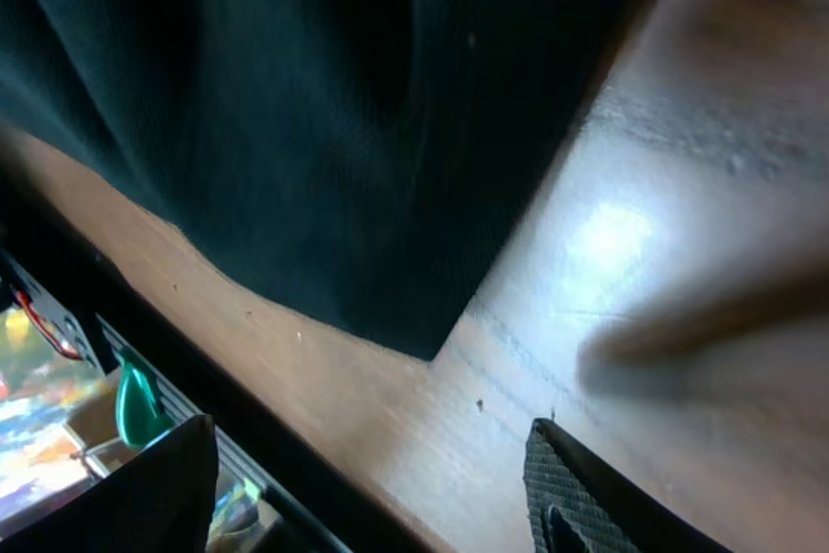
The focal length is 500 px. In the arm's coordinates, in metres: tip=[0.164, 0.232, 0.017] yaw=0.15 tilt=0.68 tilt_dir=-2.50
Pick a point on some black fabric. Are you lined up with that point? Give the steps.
Black fabric: pixel (444, 94)
Spot straight below the gripper: (458, 345)
Offset right in the image ≈ -0.004 m
Offset up in the image ≈ 0.061 m
Image right, in the arm's axes = (cos(yaw), sin(yaw)) = (cos(0.15), sin(0.15)) = (0.989, 0.149)
Image up, in the arm's axes = (-sin(yaw), cos(yaw)) = (-0.149, 0.989)
Move = offset right * image right + offset up * image up = -0.004 * (0.989, 0.149) + 0.061 * (-0.149, 0.989) = (-0.013, 0.060) m
New position = tip + move = (0.164, 0.232) + (-0.013, 0.060) = (0.151, 0.292) m
Length of the move = sqrt((-0.013)^2 + 0.060^2) = 0.061 m
Lined up (within 0.02 m)? 0.061 >= 0.02, so no
